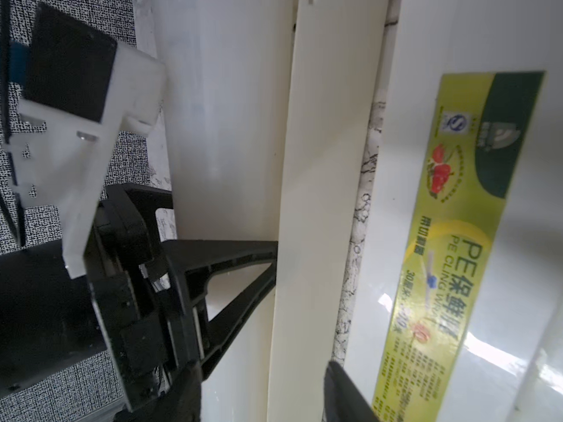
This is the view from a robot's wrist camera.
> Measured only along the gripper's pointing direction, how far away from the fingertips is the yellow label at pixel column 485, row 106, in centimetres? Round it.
5
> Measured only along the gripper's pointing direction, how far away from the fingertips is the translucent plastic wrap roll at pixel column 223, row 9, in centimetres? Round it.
8
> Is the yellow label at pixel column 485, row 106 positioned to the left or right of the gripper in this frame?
right
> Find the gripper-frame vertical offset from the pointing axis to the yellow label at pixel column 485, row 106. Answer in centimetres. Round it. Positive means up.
8
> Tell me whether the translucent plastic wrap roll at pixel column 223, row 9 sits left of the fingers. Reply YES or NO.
YES
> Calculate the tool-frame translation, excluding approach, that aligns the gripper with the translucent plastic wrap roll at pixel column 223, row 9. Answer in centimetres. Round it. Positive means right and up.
(-2, 11)
